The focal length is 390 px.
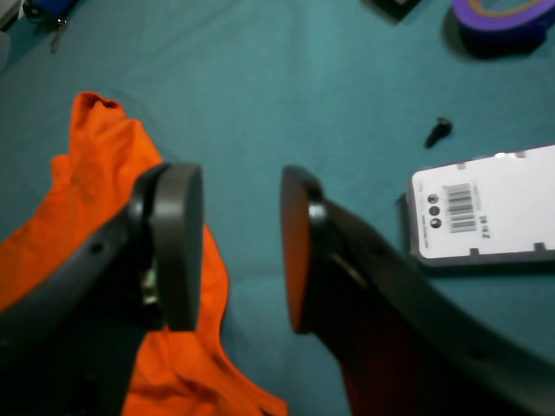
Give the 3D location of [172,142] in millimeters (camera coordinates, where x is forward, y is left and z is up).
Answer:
(326, 89, 55)

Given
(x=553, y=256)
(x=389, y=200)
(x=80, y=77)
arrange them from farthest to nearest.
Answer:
(x=80, y=77), (x=389, y=200), (x=553, y=256)

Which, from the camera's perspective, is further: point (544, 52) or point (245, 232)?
point (245, 232)

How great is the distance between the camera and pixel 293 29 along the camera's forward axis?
293 millimetres

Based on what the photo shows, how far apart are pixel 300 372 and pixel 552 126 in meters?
0.181

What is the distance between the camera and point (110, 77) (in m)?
0.399

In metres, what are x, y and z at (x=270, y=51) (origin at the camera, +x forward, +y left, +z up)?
(0.298, 0.006, 0.119)

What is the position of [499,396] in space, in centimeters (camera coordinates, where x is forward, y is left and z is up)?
(4.8, -2.5, -2.2)

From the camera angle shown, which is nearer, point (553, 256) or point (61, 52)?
point (553, 256)

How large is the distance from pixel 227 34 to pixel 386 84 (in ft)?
0.493

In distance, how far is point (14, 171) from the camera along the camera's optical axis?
460 millimetres

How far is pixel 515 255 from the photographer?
0.608ft

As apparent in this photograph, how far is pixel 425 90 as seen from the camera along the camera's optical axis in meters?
0.236

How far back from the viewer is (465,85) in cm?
22.7

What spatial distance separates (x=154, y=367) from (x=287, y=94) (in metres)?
0.212

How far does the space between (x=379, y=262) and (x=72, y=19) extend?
549mm

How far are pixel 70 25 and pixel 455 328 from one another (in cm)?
56.7

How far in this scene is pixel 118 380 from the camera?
3.07 inches

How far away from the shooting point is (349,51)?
0.266 meters

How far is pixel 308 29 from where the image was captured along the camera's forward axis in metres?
0.286

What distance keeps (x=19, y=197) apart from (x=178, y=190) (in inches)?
17.80

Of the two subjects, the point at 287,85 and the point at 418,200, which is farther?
the point at 287,85

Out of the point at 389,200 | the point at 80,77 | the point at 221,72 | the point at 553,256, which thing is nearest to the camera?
the point at 553,256
